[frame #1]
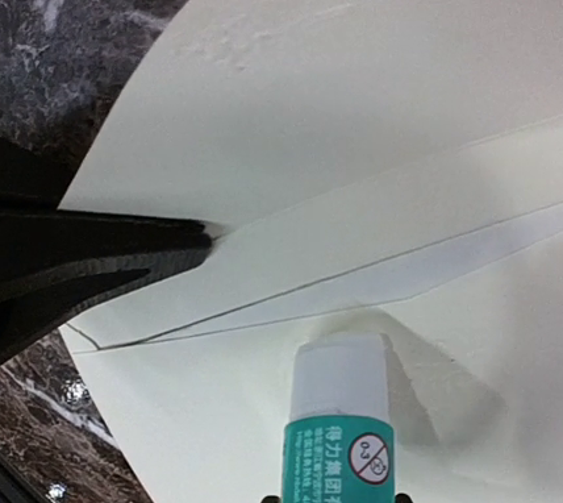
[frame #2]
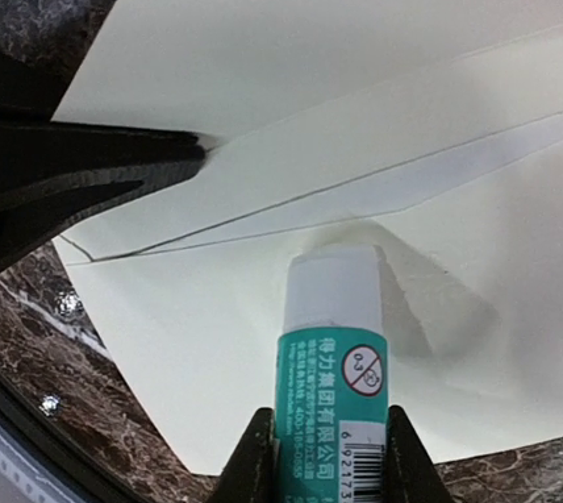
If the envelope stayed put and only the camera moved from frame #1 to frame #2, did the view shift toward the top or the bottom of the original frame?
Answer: the bottom
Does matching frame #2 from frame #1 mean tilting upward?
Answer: no
